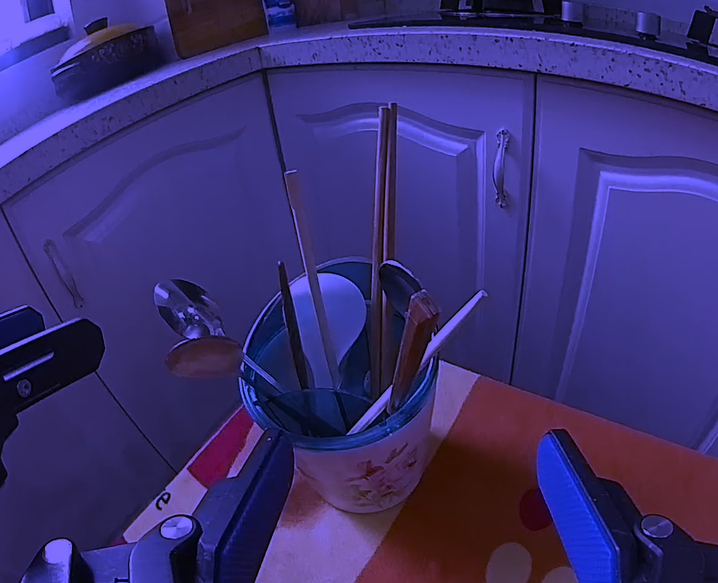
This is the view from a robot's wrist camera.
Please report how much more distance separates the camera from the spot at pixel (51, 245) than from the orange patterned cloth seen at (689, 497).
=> approximately 24.3 cm
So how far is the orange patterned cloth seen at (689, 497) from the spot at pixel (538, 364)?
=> approximately 46.2 cm
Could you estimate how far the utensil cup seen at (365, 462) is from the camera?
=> approximately 23.3 cm
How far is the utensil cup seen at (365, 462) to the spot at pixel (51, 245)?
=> approximately 51.0 cm
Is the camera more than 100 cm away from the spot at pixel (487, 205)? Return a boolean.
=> false
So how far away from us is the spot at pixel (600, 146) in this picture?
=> approximately 44.3 cm
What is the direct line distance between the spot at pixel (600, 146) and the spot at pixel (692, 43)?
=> approximately 29.4 cm
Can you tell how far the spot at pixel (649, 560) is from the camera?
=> approximately 6.2 cm
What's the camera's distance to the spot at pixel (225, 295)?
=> approximately 78.9 cm
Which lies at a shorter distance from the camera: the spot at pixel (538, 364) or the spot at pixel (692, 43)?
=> the spot at pixel (692, 43)
